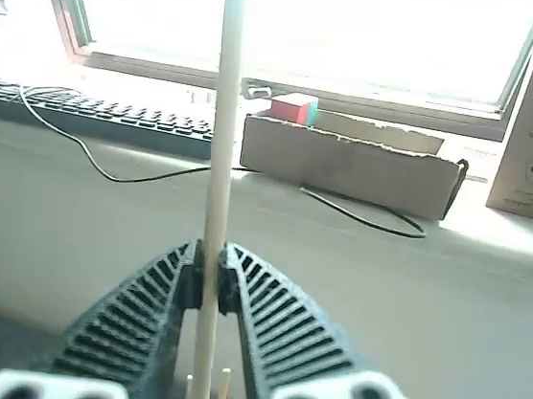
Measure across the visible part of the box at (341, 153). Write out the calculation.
Real size: about 18.0 cm
Edges: (245, 128), (459, 185)
Size in pixels = sqrt((459 - 245)^2 + (185 - 128)^2) = 221 px
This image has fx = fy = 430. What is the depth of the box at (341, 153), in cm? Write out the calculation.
Depth = focal length * real size / size in pixels = 430 * 18.0 / 221 = 35.0 cm
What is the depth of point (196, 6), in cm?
78.4
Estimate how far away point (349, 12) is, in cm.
68.7
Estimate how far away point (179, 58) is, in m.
0.852
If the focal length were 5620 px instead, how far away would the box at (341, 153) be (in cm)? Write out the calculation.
Depth = focal length * real size / size in pixels = 5620 * 18.0 / 221 = 457.7 cm
